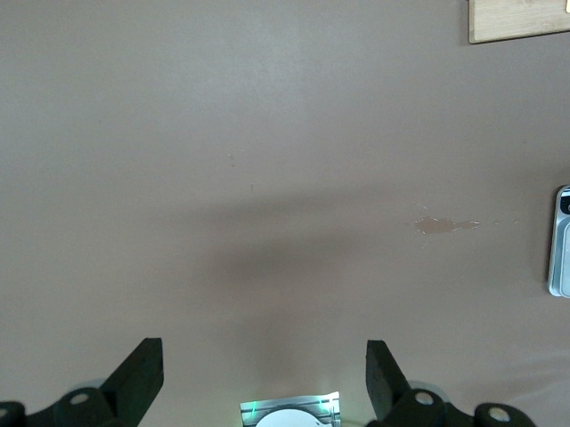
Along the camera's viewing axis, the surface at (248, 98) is 52 cm out.
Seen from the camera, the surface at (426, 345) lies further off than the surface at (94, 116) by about 13 cm.
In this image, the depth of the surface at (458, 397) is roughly 69 cm.
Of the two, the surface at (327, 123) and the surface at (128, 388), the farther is the surface at (327, 123).
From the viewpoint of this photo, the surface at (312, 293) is 62 cm away.
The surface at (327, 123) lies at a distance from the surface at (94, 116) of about 36 cm.
